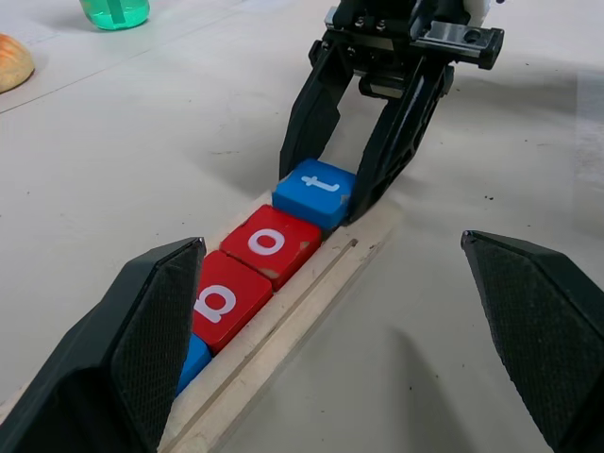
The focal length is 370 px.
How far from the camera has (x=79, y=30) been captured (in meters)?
0.405

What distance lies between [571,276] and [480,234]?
0.028 m

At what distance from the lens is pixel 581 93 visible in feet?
0.841

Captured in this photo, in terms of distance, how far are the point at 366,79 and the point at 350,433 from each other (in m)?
0.163

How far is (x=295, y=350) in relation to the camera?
0.420 ft

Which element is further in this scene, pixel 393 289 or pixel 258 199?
pixel 258 199

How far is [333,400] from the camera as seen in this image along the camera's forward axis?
11.6cm

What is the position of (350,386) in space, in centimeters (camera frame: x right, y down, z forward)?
(1.5, 5.1, 11.9)

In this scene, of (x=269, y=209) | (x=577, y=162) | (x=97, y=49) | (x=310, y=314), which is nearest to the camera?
(x=310, y=314)

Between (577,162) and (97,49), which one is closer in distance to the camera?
(577,162)

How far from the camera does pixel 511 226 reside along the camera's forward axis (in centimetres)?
16.7

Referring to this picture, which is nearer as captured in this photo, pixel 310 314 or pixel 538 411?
pixel 538 411

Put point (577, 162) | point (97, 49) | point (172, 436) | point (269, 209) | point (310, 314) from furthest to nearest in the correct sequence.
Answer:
point (97, 49)
point (577, 162)
point (269, 209)
point (310, 314)
point (172, 436)

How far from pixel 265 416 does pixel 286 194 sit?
87 millimetres

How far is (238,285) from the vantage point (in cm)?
13.7

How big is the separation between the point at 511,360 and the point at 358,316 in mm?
63

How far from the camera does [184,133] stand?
23.6 centimetres

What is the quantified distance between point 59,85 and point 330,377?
1.053 feet

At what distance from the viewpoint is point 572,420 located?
2.42 inches

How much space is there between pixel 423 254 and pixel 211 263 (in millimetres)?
87

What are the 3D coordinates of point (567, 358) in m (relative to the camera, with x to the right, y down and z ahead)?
(0.045, 0.023, 0.063)

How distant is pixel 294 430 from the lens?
110 mm

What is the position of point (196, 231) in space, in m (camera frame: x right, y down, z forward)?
(-0.050, 0.002, 0.174)
